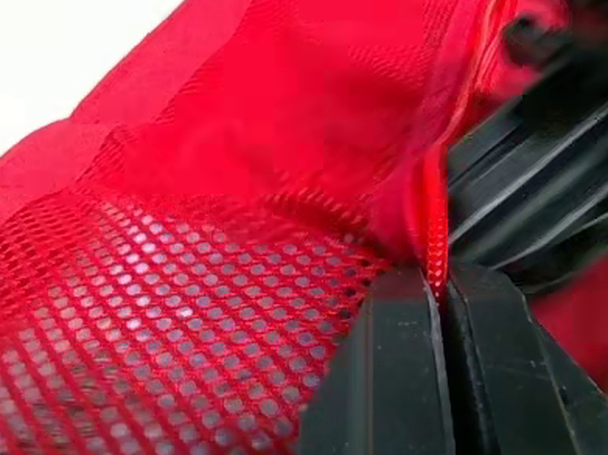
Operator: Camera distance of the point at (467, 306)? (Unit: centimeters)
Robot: I'd say 7.1 centimeters.
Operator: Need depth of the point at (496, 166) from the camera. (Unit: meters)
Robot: That's 0.105 meters.
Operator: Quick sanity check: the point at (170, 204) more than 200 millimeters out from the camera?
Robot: no
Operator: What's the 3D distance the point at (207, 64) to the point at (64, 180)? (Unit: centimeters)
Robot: 7.8 centimeters
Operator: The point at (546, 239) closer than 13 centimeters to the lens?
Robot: yes
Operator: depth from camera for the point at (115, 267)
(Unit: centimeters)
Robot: I'd estimate 12.4 centimeters.
